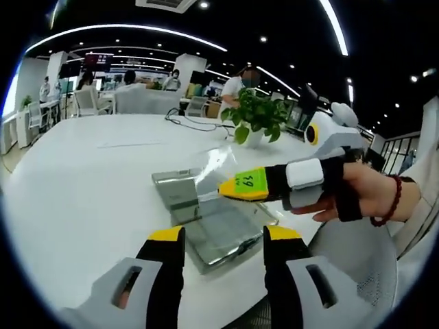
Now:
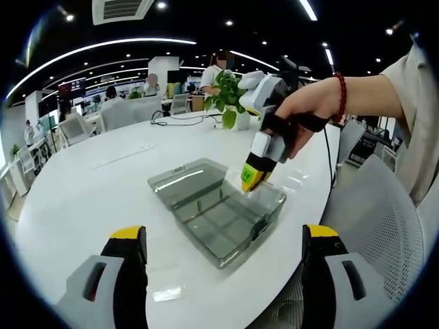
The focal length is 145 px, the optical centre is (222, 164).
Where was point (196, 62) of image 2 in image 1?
[222, 69]
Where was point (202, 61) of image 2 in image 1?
[228, 69]
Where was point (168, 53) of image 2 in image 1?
[198, 53]
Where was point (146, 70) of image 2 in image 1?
[172, 64]
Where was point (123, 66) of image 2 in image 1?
[151, 54]
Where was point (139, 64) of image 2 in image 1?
[168, 57]
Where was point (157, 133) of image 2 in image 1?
[169, 129]
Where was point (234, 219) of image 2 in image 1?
[226, 232]
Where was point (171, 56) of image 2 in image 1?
[199, 57]
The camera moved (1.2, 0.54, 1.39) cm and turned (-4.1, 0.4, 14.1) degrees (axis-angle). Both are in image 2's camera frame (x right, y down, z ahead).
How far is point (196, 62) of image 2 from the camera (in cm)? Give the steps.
Match in image 1: (222, 69)
Lens distortion: too large to triangulate
Estimated depth ≈ 480.4 cm
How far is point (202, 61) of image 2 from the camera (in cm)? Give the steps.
Match in image 1: (228, 69)
Lens distortion: too large to triangulate
Estimated depth ≈ 480.8 cm
